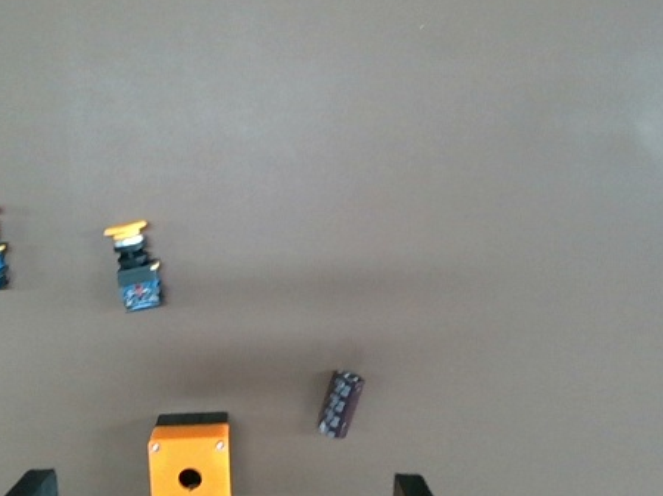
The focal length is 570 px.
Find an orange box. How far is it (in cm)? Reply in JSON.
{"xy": [187, 448], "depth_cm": 51.6}
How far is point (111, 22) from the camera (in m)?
0.508
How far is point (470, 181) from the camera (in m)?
0.550
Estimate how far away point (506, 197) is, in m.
0.554
